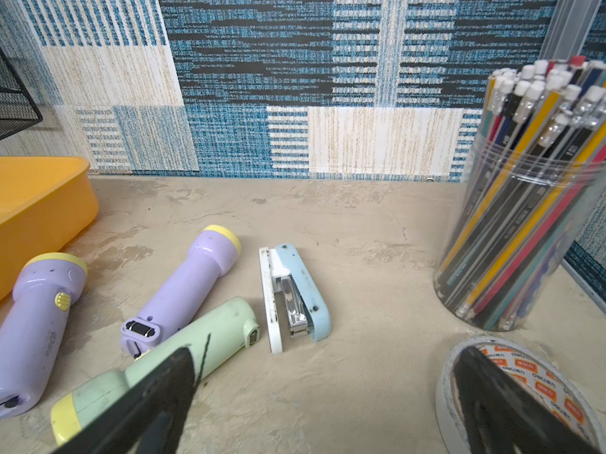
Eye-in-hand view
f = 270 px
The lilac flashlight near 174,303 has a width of 38 mm.
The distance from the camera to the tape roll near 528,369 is 199 mm.
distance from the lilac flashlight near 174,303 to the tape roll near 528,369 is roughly 281 mm
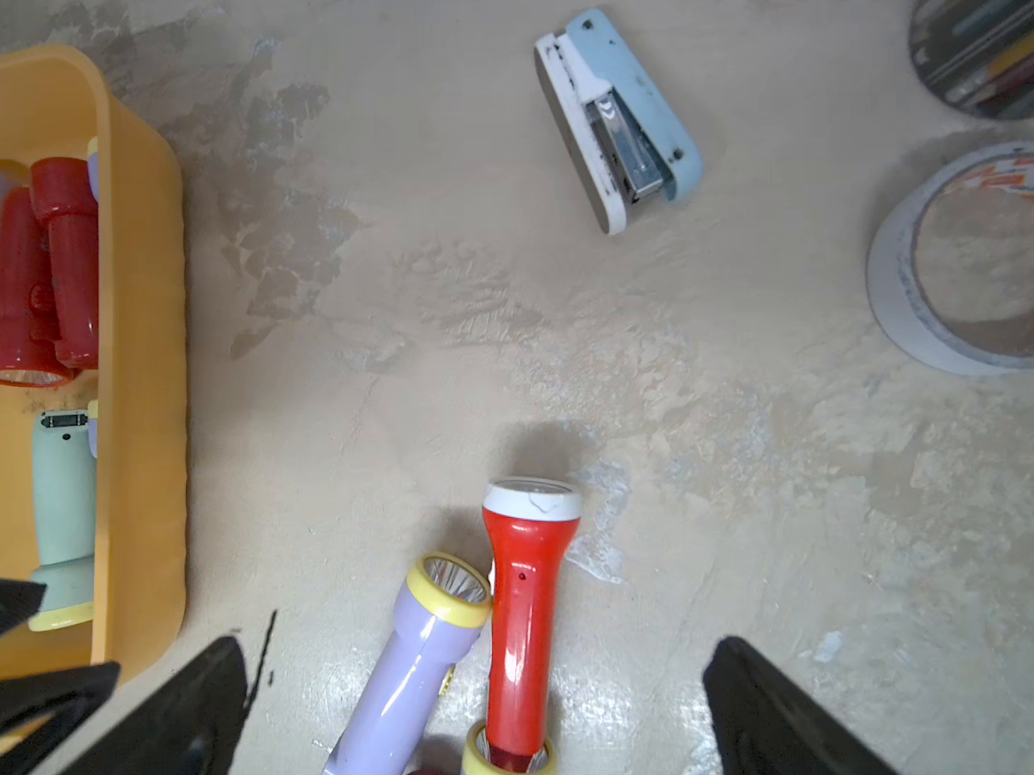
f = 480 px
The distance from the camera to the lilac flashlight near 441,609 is 227 mm.
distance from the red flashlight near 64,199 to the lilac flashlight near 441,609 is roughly 326 mm
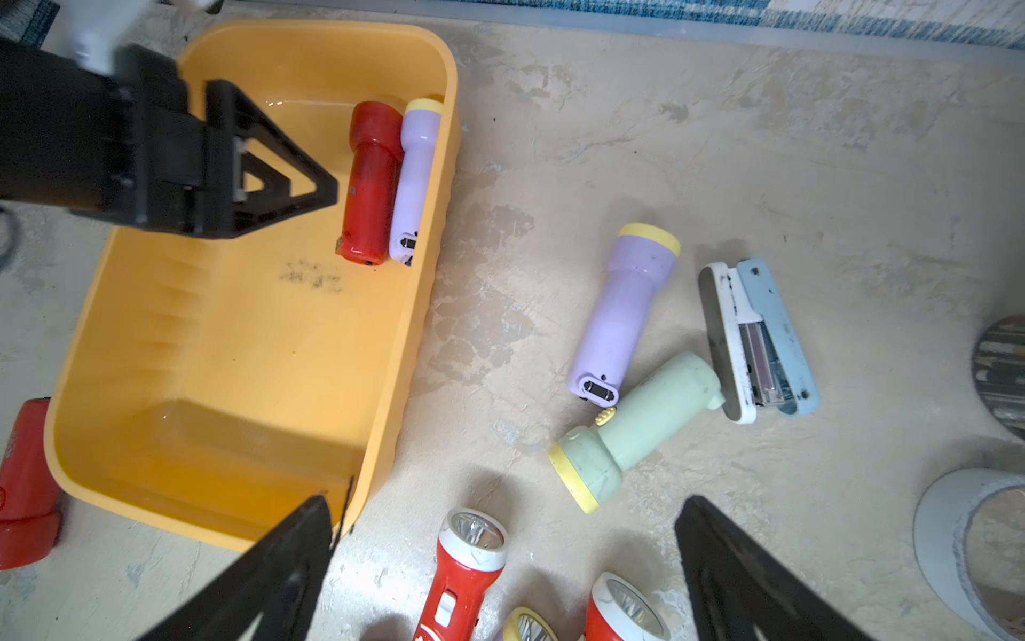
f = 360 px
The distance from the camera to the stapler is 245 mm.
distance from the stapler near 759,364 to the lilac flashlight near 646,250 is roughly 106 mm
